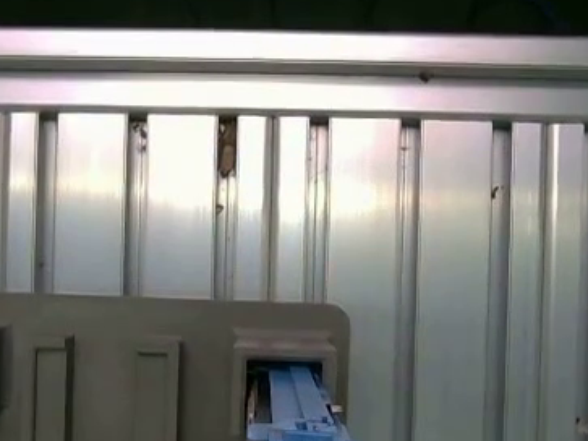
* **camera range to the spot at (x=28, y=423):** 25.6 cm
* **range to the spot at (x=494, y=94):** 29.0 cm
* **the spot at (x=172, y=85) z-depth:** 28.7 cm
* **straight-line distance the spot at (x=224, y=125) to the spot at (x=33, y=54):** 9.0 cm
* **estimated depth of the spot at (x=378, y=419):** 27.6 cm
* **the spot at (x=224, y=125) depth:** 28.9 cm
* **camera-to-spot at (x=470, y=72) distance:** 29.2 cm
